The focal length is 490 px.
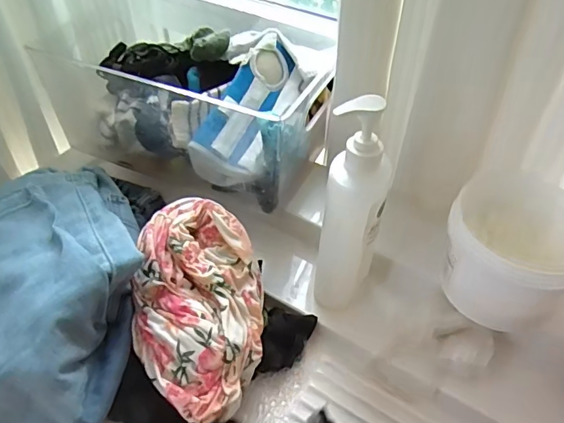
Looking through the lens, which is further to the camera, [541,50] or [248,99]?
[248,99]

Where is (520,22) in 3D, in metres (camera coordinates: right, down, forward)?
(0.191, -0.152, 0.394)

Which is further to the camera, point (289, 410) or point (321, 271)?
point (321, 271)

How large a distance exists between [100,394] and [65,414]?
0.033m

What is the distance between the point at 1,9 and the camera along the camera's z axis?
0.533 metres

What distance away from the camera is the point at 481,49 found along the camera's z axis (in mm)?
424

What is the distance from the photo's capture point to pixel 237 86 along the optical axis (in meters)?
0.579

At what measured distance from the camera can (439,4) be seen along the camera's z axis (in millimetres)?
415

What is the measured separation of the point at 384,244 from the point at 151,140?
29.3 cm

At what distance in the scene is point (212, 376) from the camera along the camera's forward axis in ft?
1.350

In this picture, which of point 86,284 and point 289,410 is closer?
point 86,284

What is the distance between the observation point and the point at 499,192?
49.4 cm

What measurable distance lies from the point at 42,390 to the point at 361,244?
28.7cm

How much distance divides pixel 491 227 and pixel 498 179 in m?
0.052

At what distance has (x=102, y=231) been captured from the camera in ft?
1.557

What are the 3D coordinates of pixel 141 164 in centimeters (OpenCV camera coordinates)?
(-17.6, -5.9, 61.9)

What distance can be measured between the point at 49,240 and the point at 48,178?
0.417ft

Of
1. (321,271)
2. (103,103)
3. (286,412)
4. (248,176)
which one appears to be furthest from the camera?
(103,103)

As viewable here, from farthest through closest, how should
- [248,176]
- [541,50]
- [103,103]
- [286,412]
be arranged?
[103,103]
[248,176]
[286,412]
[541,50]

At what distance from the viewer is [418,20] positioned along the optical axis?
1.466 feet

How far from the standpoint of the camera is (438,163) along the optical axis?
1.727ft

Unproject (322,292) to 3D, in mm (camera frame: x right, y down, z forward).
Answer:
(43, 84, 512)

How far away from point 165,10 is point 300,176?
1.215 feet
